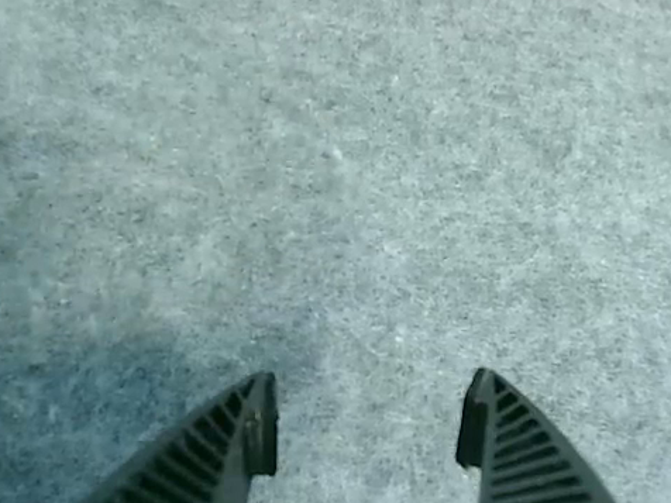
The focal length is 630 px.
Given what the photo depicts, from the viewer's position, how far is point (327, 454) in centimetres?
16.7

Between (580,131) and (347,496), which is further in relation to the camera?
(580,131)

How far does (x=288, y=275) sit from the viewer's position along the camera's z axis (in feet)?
0.625

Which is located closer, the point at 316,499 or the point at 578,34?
the point at 316,499

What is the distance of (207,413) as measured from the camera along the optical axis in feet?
0.370

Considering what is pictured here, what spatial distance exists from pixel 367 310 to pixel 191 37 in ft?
0.392

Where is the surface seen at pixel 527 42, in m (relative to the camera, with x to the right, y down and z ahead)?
(0.076, -0.082, 0.256)

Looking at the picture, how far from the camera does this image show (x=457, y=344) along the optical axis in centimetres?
18.7

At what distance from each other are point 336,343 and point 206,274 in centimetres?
4.3

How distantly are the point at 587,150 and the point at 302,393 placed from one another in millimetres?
139

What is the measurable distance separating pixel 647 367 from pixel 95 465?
6.31 inches

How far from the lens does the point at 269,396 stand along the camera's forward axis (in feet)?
0.408

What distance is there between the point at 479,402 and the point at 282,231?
0.098 metres

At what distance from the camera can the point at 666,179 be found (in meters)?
0.231

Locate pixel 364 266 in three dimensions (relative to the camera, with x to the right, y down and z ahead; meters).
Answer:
(0.009, 0.005, 0.196)

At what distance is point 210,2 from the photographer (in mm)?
240

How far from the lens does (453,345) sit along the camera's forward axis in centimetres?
18.7

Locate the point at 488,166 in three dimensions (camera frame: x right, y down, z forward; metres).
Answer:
(0.053, -0.029, 0.222)

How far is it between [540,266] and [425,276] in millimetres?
39

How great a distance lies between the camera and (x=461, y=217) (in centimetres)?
21.0

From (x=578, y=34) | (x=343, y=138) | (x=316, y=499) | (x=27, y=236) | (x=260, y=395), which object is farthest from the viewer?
(x=578, y=34)

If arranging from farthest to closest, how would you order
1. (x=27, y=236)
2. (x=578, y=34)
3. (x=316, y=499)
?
1. (x=578, y=34)
2. (x=27, y=236)
3. (x=316, y=499)

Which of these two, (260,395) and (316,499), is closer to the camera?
(260,395)
